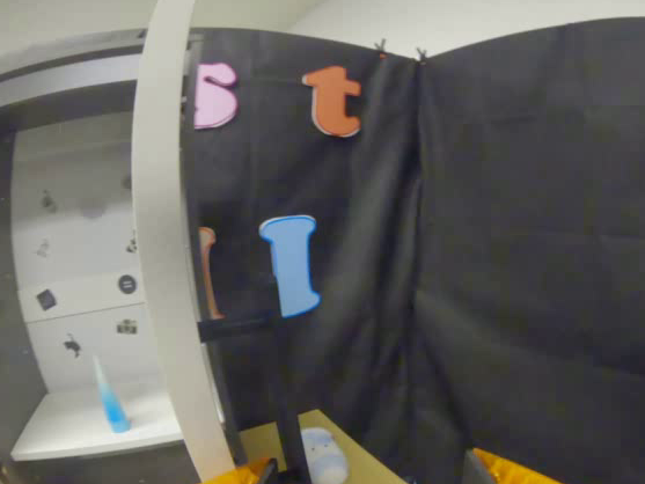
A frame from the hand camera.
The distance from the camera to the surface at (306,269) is 1.168 m.
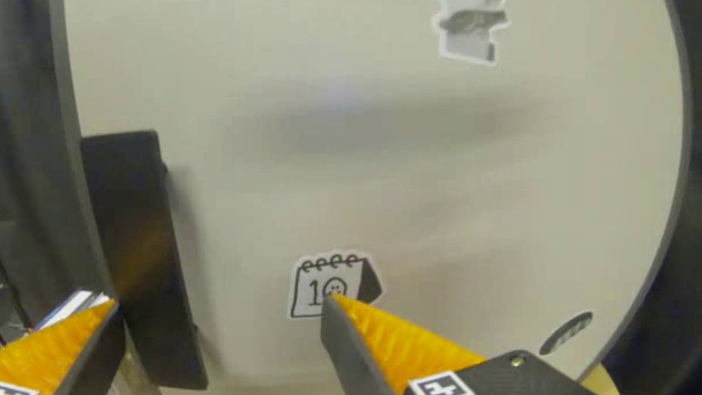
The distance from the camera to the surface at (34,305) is 0.464 m.
